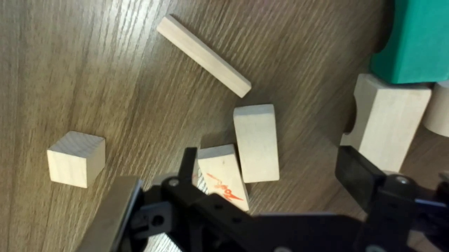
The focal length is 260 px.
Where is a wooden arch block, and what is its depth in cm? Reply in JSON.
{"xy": [393, 119], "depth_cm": 15.1}
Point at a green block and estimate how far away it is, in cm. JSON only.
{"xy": [414, 42], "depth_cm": 13.1}
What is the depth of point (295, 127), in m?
0.191
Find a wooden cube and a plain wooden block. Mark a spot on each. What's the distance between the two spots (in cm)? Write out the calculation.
Wooden cube: at (77, 159), depth: about 18.5 cm
Plain wooden block: at (256, 143), depth: about 18.1 cm
Difference in the image plane: about 12.8 cm
Depth difference = 18.5 - 18.1 = 0.4 cm
Total distance = sqrt(difference in the image plane^2 + depth difference^2) = sqrt(12.8^2 + 0.4^2) = 12.8 cm
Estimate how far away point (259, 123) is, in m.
0.174
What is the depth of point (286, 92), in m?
0.178
